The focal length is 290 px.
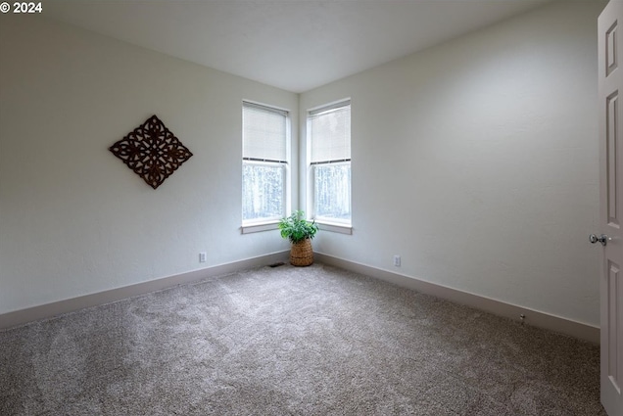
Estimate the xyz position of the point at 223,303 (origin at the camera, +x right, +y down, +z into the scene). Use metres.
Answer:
(-0.91, 1.00, 2.97)

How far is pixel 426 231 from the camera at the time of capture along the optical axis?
3.24 meters

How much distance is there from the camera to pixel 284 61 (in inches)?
136

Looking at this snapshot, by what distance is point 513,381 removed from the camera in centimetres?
180

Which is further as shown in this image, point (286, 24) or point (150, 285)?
point (150, 285)

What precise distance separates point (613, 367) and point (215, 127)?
4.07 metres

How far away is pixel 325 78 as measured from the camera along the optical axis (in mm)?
4028

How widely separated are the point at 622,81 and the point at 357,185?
274cm

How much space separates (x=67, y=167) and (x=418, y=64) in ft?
12.4

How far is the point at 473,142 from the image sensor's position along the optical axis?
9.30 ft

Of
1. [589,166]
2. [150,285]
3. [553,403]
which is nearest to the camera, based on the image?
[553,403]

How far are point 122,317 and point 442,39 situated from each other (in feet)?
13.6

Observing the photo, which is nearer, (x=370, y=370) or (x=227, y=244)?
(x=370, y=370)

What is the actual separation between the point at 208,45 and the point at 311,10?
4.15 feet

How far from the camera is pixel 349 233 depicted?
160 inches

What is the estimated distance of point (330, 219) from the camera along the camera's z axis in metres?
4.44

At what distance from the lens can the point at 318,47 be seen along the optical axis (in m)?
3.13

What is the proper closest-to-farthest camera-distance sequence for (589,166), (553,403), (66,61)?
(553,403)
(589,166)
(66,61)

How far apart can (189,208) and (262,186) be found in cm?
116

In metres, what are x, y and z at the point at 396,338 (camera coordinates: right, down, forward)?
(0.68, 1.05, 2.30)

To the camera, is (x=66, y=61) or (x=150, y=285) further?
(x=150, y=285)

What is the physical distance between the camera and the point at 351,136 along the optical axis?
13.1ft

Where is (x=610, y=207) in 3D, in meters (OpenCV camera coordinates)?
(1.55, -0.01, 1.50)
